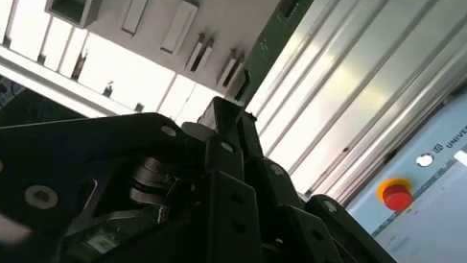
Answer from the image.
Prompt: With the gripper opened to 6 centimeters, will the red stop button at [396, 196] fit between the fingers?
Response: Yes.

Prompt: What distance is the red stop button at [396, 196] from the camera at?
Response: 16.3 inches.

